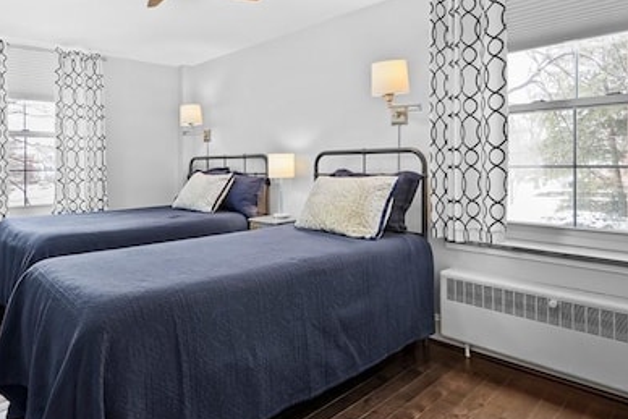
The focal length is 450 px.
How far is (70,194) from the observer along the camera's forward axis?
4356mm

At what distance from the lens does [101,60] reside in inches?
176

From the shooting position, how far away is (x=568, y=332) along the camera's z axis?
8.44ft

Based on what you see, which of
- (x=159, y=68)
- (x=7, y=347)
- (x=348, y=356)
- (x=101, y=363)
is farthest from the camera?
(x=159, y=68)

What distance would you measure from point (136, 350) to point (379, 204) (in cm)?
176

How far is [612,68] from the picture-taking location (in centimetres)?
257

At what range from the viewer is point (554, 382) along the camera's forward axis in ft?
8.95

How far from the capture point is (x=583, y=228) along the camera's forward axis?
2720mm

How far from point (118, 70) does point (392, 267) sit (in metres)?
3.83

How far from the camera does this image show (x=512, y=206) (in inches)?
119

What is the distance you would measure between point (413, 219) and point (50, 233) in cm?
250

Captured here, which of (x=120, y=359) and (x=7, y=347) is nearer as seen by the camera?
(x=120, y=359)

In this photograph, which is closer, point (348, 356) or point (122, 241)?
point (348, 356)

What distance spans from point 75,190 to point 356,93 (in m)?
2.97

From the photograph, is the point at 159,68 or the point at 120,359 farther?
the point at 159,68

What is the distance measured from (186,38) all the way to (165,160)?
1.70 metres

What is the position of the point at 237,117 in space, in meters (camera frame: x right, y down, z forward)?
(-0.84, -1.00, 4.72)

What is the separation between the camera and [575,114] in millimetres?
2714

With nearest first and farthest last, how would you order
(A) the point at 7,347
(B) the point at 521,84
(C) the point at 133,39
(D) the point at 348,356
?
(A) the point at 7,347 → (D) the point at 348,356 → (B) the point at 521,84 → (C) the point at 133,39

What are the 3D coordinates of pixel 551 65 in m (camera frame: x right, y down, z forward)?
(1.40, -0.87, 2.78)

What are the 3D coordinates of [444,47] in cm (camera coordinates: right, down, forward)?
(82, -105, 291)

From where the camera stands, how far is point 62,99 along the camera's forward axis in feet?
13.9

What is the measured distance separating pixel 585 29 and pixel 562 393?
1.96m
